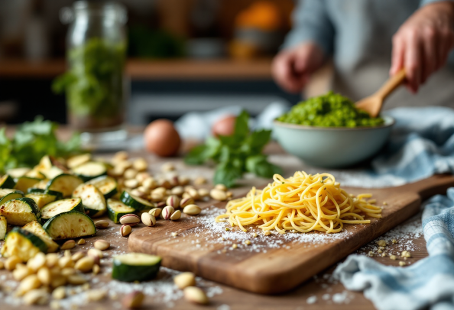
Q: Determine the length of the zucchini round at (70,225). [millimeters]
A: 52 mm
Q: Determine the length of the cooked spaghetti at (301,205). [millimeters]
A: 168 mm
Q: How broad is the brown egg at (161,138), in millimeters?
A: 52 mm
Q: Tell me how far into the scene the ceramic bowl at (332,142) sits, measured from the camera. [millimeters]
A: 848 mm
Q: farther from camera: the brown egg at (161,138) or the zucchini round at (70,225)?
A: The brown egg
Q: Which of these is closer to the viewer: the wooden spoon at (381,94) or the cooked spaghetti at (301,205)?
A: The cooked spaghetti
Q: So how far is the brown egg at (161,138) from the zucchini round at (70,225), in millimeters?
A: 320 mm
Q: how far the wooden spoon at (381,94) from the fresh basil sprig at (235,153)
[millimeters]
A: 205 mm
